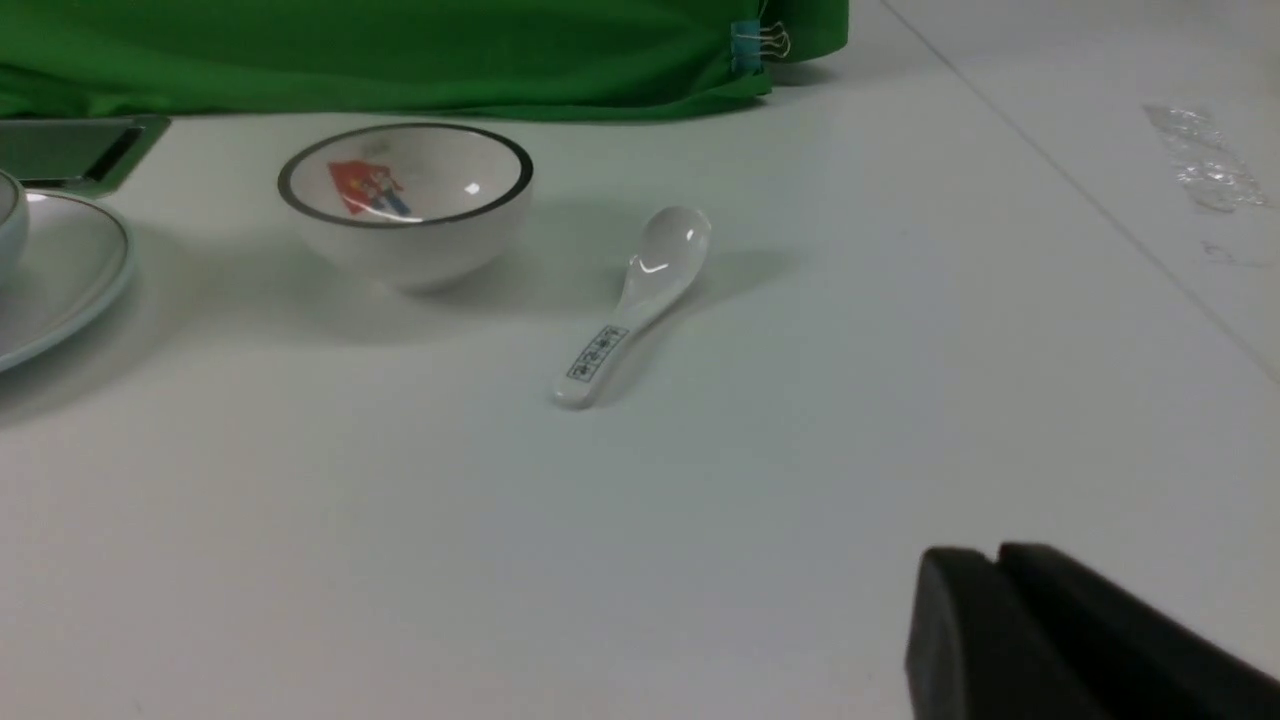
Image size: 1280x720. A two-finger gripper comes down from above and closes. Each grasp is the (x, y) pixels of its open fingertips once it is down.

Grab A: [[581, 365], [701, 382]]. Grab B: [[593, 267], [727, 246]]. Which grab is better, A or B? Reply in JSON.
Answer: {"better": "B", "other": "off_balance"}

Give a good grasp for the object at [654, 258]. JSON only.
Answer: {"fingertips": [[598, 264], [716, 303]]}

